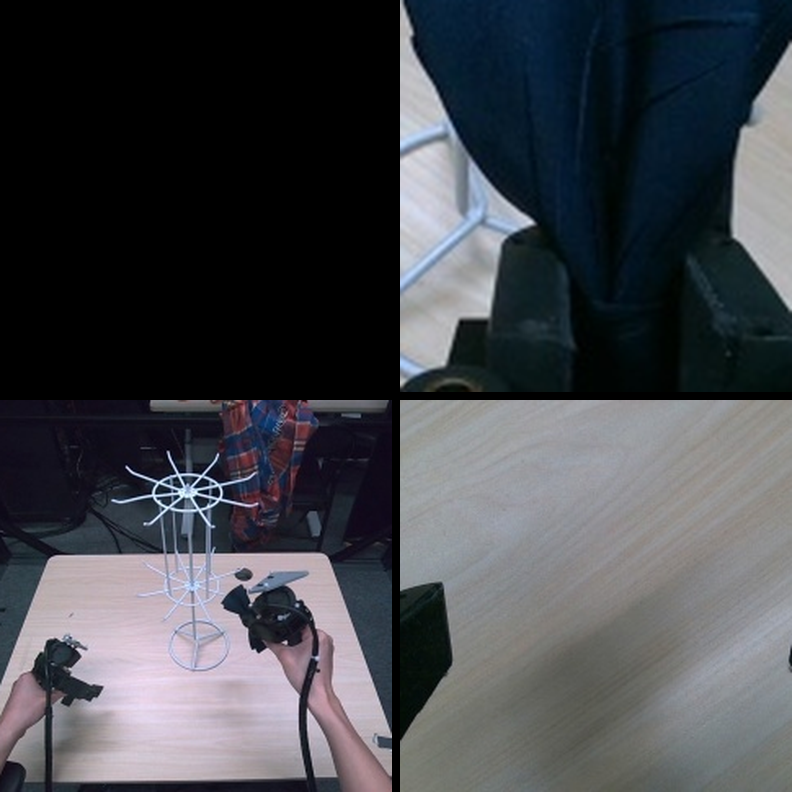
**Give me the depth of the point at (512, 21). Give it in cm.**
8.8

**Is the camera more than 6 cm away from the dark navy cloth @ (604, 93)?**
Yes

**camera to the point at (437, 351) distance pls
Give it in cm.**
29.6

**dist the point at (676, 191) to the dark navy cloth @ (604, 93) in cm?**
1.5

**What depth does the camera see the point at (669, 292) at in cm?**
9.4

**Looking at this photo, what's the depth of the point at (463, 54) in cm?**
9.1

